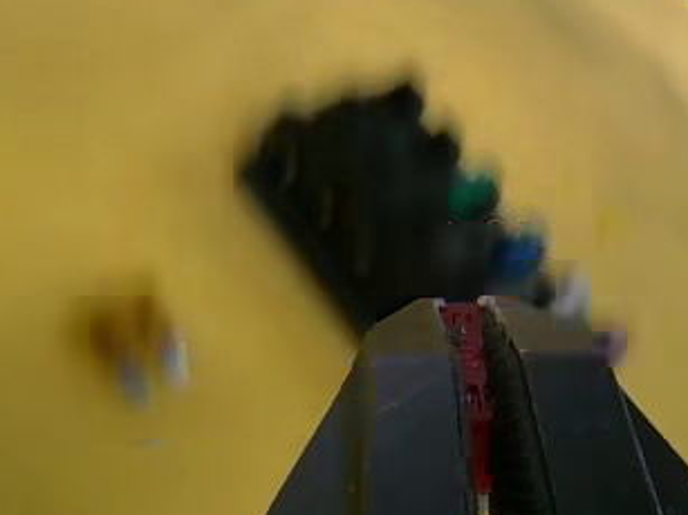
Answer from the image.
1. Guess how far the blurred fuse box at (x=384, y=200) is from the lens.
approx. 20cm
2. Can you see whether the surface at (x=61, y=368) or the surface at (x=222, y=110) is farther from the camera?
the surface at (x=222, y=110)
3. Which object, the orange fuse at (x=133, y=336) or the surface at (x=444, y=195), has more distance to the camera?
the surface at (x=444, y=195)
4. Camera distance of the surface at (x=610, y=113)?
approx. 39cm
5. Estimate the distance from the camera to the surface at (x=489, y=283).
approx. 20cm
6. The surface at (x=397, y=207) — depth?
approx. 20cm
7. I need the actual distance from the orange fuse at (x=133, y=336) to the blurred fuse box at (x=384, y=200), not the on-screen one.
approx. 6cm
8. What distance is there between the surface at (x=61, y=368) and the surface at (x=444, y=195)?
approx. 10cm
